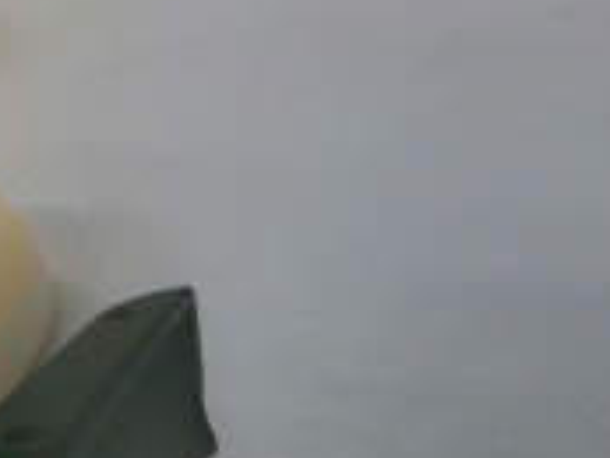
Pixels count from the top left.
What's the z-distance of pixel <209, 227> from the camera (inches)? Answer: approximately 7.8 in
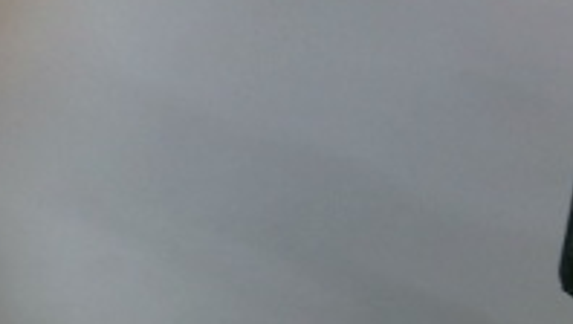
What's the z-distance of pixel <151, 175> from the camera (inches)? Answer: approximately 6.3 in
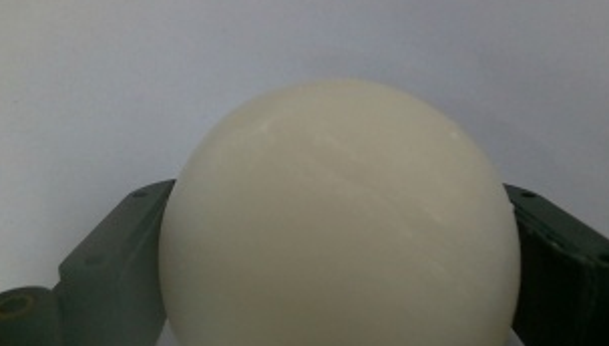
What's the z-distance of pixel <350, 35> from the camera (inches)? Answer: approximately 4.8 in
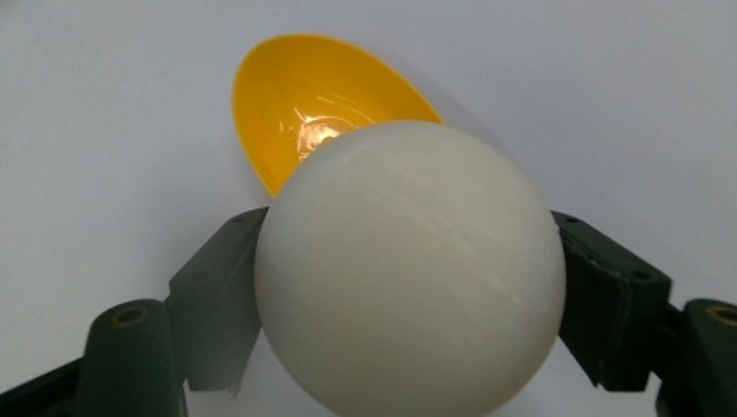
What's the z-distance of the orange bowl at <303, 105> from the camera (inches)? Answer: approximately 7.7 in
